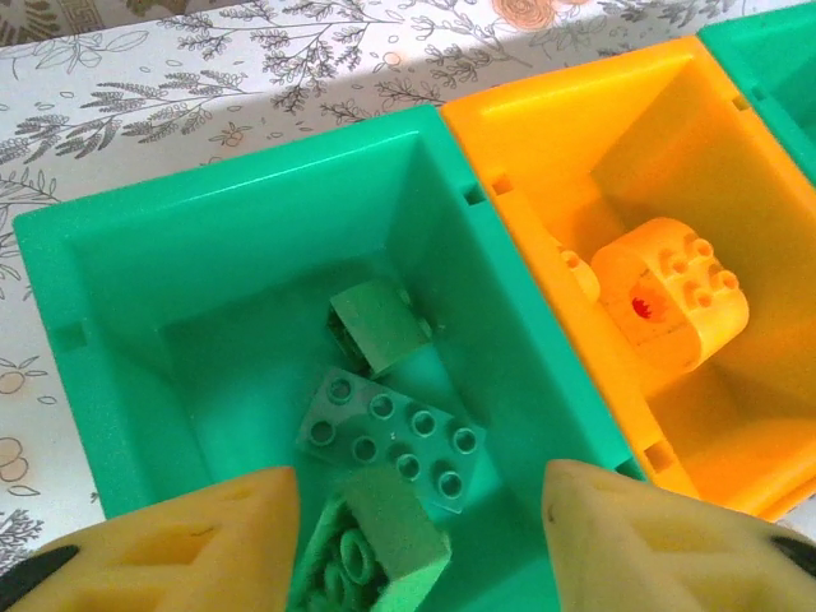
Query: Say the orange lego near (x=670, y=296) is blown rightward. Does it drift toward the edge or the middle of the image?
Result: the edge
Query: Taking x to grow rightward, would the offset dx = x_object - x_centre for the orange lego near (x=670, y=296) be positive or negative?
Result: positive
